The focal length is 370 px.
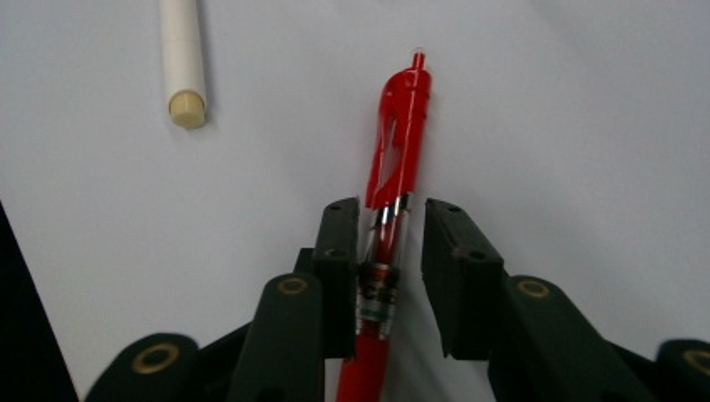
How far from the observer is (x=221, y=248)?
0.376 feet

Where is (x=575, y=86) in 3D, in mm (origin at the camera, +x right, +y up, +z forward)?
(80, 42, 131)

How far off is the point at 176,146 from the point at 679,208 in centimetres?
16.8

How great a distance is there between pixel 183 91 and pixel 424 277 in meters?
0.097

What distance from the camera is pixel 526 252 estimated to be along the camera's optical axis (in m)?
0.113

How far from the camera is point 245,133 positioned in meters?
0.127

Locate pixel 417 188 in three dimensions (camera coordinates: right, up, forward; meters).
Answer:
(0.021, 0.004, 0.120)

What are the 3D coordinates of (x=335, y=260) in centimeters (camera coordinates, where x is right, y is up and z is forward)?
(-0.4, -1.1, 6.9)

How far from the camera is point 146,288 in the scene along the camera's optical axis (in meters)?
0.111

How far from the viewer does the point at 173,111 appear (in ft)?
0.392

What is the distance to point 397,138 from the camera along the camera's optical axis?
0.114 meters

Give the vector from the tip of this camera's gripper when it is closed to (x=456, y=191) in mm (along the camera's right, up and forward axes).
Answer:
(25, 9, 7)

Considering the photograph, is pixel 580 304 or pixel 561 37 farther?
pixel 561 37

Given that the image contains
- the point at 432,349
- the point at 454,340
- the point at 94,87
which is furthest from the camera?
the point at 94,87

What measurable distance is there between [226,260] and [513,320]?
0.085 m

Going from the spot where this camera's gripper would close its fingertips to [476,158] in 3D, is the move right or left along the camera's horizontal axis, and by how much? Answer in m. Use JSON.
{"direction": "right", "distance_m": 0.032}

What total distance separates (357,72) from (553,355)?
0.111 m

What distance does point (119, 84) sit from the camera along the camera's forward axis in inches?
5.23

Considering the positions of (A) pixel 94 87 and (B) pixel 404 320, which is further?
(A) pixel 94 87

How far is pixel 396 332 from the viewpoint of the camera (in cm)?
10.7

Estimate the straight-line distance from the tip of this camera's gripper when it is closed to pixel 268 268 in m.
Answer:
0.038

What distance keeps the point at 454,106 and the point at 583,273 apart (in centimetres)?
6.8

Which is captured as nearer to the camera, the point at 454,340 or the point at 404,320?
the point at 454,340

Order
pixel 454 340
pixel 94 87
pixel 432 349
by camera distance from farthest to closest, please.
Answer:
pixel 94 87, pixel 432 349, pixel 454 340

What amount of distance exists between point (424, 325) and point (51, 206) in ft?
0.414

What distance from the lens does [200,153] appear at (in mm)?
124

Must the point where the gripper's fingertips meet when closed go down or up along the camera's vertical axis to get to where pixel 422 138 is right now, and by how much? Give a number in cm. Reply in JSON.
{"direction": "up", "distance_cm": 2.8}
